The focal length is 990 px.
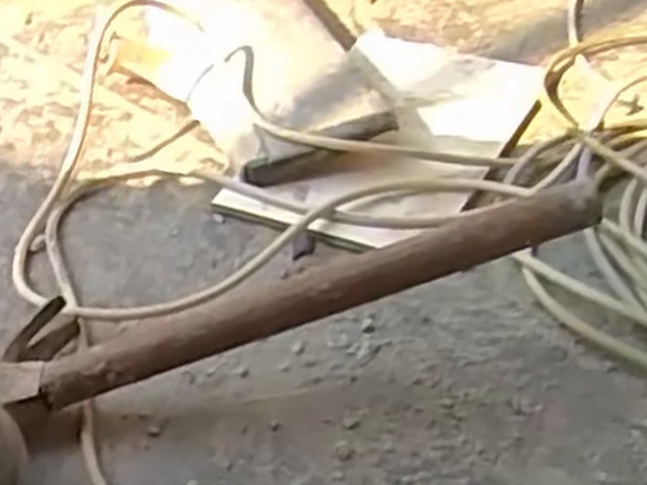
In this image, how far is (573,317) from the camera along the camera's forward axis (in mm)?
607

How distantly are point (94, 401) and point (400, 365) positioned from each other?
0.573ft

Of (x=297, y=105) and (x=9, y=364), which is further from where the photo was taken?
(x=297, y=105)

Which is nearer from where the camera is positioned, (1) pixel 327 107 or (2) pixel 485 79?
(1) pixel 327 107

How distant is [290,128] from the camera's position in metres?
0.707

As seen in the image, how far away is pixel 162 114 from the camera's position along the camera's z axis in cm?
79.4

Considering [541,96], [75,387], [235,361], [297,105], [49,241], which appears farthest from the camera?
[541,96]

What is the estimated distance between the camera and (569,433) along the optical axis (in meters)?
0.543

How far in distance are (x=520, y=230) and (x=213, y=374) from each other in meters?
0.187

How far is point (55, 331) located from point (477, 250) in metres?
0.255

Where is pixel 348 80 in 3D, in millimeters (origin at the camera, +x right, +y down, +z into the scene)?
(18, -120, 742)

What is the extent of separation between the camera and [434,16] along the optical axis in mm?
927

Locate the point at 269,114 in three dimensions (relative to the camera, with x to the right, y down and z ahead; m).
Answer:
(-0.039, -0.093, 0.723)

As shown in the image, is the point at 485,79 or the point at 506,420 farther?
the point at 485,79

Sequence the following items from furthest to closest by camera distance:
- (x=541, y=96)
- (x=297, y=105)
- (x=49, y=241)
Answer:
1. (x=541, y=96)
2. (x=297, y=105)
3. (x=49, y=241)

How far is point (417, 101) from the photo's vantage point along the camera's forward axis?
799 millimetres

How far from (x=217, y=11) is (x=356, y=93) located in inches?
9.01

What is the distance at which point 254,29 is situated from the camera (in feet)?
2.778

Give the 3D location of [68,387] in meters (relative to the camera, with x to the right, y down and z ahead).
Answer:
(-0.133, 0.076, 0.510)

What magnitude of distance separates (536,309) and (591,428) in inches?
3.58

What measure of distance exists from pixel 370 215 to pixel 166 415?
0.697 ft

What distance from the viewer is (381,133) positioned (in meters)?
0.690

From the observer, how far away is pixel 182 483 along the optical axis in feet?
1.654
